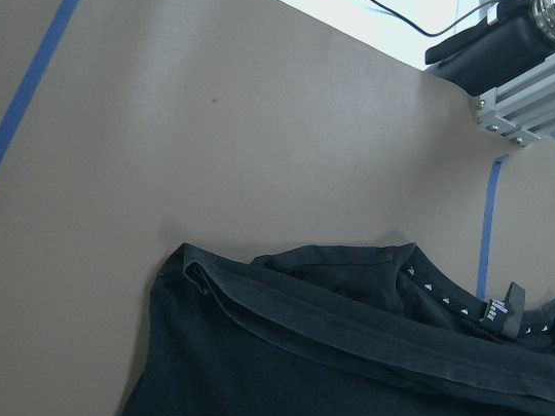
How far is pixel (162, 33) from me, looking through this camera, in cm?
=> About 37 cm.
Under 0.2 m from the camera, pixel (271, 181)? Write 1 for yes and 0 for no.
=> 0
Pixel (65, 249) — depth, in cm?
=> Its depth is about 31 cm.
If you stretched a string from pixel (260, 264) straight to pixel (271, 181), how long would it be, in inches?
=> About 3 in, straight-line.
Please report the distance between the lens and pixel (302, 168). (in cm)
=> I'd estimate 39 cm.
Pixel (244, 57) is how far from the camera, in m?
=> Roughly 0.39 m from the viewpoint.
